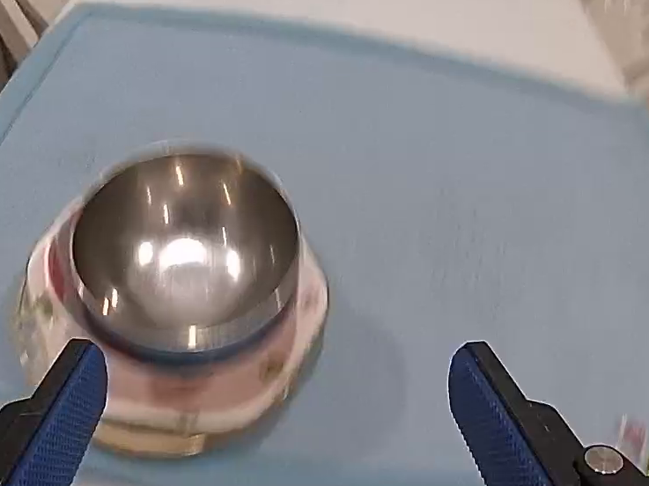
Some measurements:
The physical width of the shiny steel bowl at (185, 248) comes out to 11.5 centimeters.
